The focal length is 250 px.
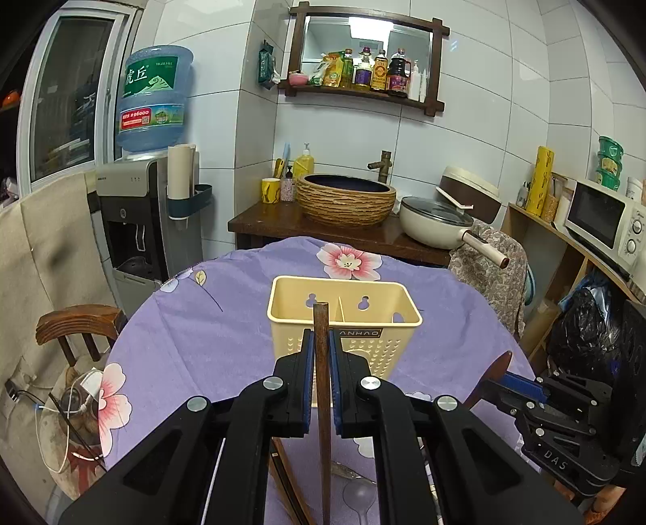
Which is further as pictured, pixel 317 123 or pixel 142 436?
pixel 317 123

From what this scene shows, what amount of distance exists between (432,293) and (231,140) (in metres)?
0.799

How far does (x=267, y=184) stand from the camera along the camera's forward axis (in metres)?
1.025

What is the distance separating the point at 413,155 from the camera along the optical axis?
3.415 ft

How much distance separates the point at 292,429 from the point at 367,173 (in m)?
1.195

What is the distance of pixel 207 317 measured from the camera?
399 millimetres

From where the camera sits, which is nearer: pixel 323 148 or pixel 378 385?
pixel 378 385

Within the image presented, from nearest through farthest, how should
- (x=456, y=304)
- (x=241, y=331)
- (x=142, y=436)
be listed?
(x=142, y=436), (x=241, y=331), (x=456, y=304)

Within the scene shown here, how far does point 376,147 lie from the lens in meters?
1.050

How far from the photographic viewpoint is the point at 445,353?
14.85 inches

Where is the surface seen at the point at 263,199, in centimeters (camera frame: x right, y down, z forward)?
(-26.7, -32.4, 106.6)

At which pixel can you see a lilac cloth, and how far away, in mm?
(226, 323), 395 mm

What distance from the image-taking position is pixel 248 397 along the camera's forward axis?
0.072 m

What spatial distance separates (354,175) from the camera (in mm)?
1132

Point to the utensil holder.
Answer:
(343, 319)

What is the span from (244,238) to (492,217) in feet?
3.522

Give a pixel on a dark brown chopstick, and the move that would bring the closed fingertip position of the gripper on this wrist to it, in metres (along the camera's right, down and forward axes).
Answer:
(322, 364), offset (0.000, 0.010, -0.017)

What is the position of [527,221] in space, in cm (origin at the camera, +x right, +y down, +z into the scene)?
(116.1, -28.1, 102.8)

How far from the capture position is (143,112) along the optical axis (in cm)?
49.6

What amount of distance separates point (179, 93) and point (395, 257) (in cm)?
95.1
